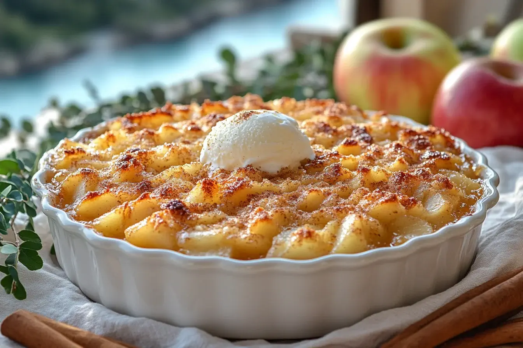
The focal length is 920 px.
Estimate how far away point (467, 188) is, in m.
0.49
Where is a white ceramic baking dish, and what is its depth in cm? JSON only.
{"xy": [264, 279], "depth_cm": 42.8}
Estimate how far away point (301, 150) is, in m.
0.50
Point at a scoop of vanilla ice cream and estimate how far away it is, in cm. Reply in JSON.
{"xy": [256, 142], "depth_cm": 49.2}
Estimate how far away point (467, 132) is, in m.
0.65
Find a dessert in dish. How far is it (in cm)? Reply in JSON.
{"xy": [264, 179], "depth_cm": 48.2}
